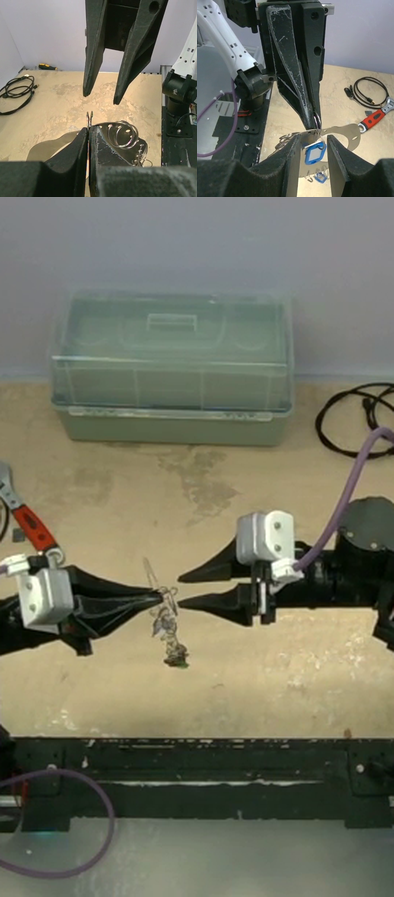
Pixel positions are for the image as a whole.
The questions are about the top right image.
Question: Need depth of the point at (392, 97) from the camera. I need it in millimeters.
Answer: 670 mm

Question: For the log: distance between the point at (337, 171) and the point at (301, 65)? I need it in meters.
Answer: 0.127 m

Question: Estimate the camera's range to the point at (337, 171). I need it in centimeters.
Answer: 7.6 cm

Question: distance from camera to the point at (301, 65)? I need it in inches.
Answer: 7.3 in

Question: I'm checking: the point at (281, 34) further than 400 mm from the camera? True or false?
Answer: False

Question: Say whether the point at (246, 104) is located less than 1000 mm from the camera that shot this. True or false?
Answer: True

